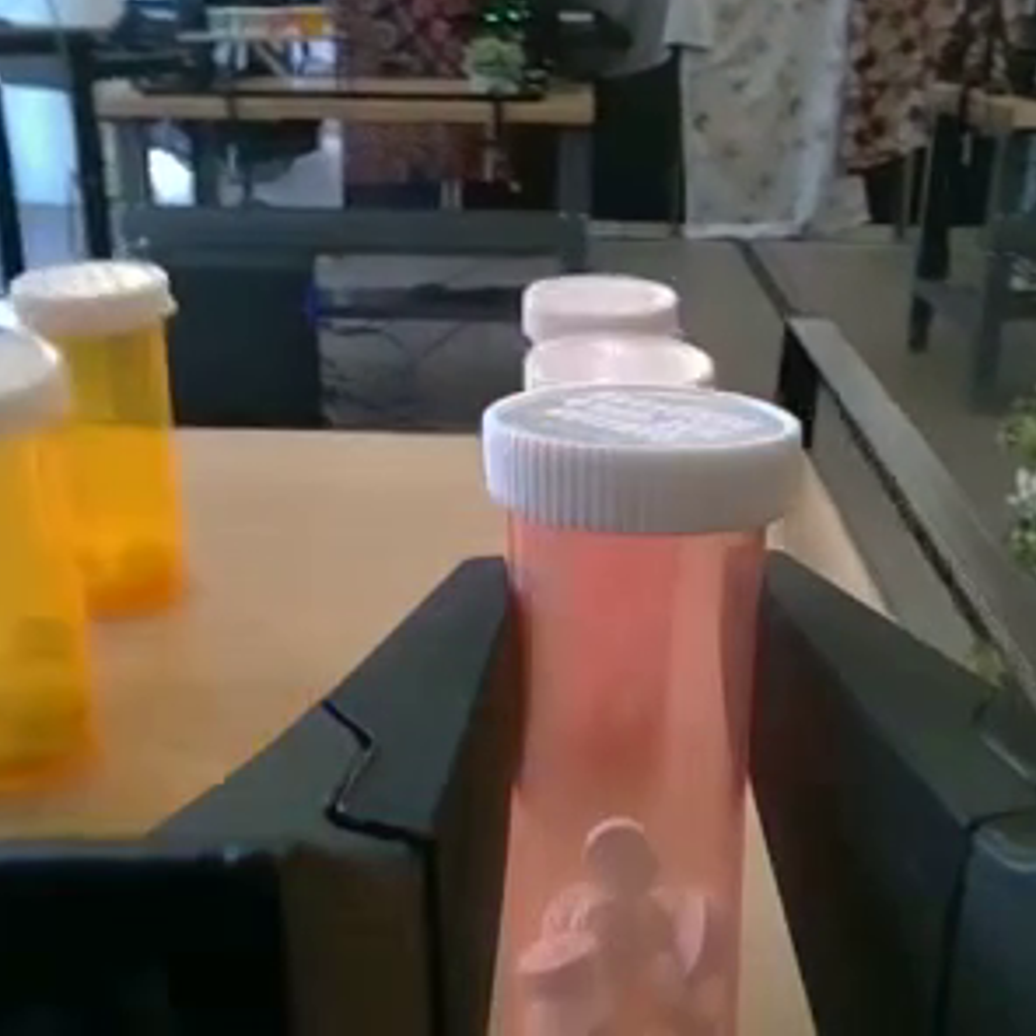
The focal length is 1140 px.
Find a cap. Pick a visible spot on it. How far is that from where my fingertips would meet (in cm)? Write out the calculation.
Where the fingertips would meet: at (637, 601), depth ≈ 10.9 cm
Cap: at (89, 299), depth ≈ 19.4 cm
Ahead = object depth - fingertip depth = 19.4 - 10.9 = 8.5 cm
Right of the fingertips ≈ -8.5 cm
Down from the fingertips ≈ -3.7 cm
Distance = sqrt(ahead^2 + right^2 + down^2) = sqrt(8.5^2 + (-8.5)^2 + (-3.7)^2) = 12.6 cm
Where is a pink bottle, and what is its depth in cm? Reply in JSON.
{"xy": [638, 474], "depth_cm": 8.6}
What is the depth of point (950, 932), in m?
0.063
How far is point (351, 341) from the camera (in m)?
3.570
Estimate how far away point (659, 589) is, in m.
0.090
